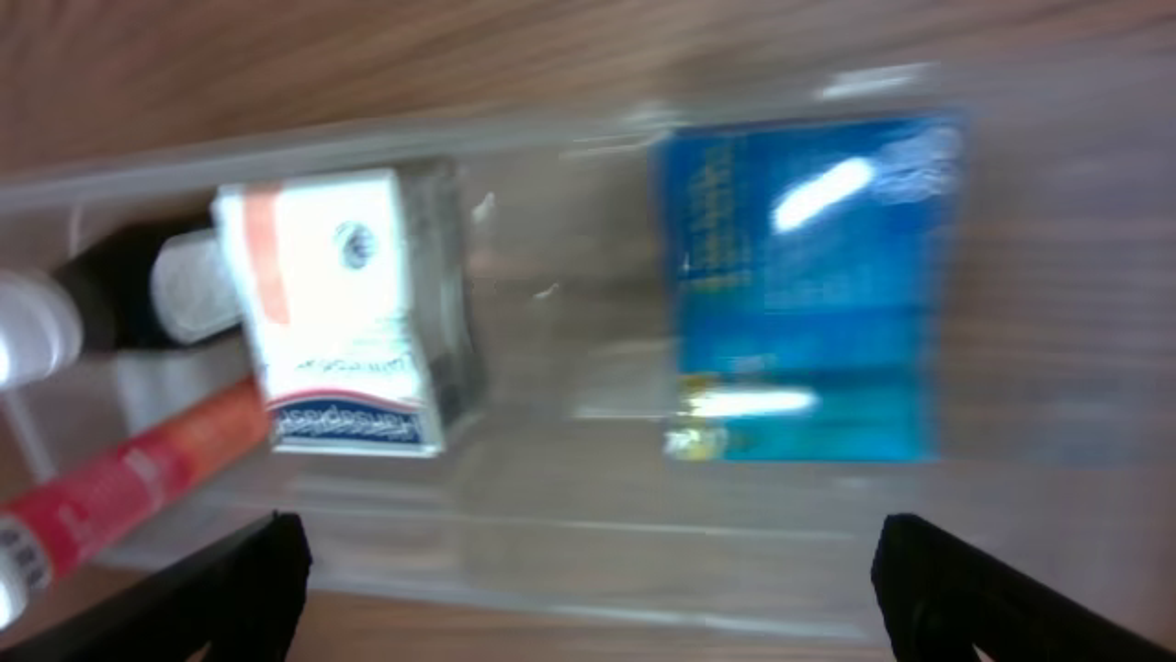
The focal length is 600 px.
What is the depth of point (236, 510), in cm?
33.2
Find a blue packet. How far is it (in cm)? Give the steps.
Location: (805, 205)
Edges: (809, 124), (809, 458)
Apparent size = 458 - 124 = 334 px
Real size ~ 10.8 cm
Depth = focal length * real size / apparent size = 600 * 10.8 / 334 = 19.4 cm
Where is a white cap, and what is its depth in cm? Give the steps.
Location: (39, 311)
Edges: (41, 274), (41, 377)
Apparent size = 377 - 274 = 103 px
Real size ~ 3.1 cm
Depth = focal length * real size / apparent size = 600 * 3.1 / 103 = 18.1 cm
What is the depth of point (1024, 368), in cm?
21.2
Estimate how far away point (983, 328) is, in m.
0.21
